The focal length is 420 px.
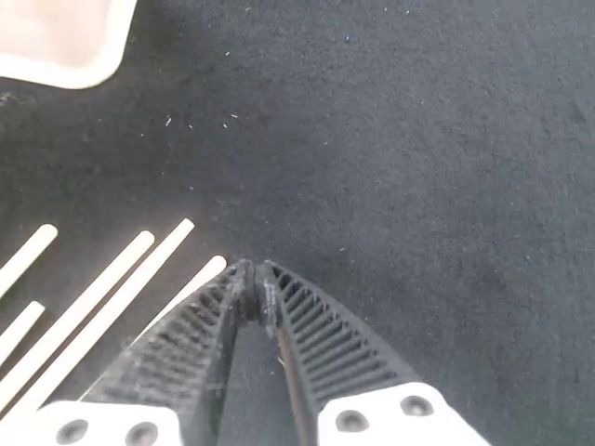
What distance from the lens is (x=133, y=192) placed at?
157 mm

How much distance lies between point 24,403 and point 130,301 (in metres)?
0.044

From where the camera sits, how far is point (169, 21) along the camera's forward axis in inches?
7.00

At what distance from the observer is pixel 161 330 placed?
0.330 ft

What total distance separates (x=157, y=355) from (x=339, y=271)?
0.085 metres

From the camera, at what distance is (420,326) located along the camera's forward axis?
0.535 ft

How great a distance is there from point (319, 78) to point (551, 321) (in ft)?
0.458

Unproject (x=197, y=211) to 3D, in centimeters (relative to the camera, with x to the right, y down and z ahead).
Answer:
(-3.6, -0.2, 15.9)

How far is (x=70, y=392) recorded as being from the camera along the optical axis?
137 millimetres

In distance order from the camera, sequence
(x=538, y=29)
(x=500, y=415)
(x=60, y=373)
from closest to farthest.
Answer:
(x=60, y=373) → (x=500, y=415) → (x=538, y=29)

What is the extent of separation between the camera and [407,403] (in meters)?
0.081

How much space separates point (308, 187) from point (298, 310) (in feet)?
0.228

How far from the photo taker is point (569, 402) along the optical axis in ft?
0.541

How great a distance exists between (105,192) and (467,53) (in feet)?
0.564

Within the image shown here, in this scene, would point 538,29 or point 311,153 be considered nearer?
point 311,153

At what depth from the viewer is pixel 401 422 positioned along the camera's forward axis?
0.249 ft

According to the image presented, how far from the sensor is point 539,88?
7.97 inches

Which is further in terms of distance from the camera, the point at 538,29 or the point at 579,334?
the point at 538,29

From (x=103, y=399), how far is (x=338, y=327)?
0.176 ft

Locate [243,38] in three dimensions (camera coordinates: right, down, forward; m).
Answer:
(-0.021, -0.077, 0.182)

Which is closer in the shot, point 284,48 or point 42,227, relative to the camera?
point 42,227

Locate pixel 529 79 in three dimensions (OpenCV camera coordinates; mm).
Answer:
(114, -66, 203)

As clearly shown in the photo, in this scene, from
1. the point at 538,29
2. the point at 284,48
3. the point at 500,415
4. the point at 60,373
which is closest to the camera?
the point at 60,373
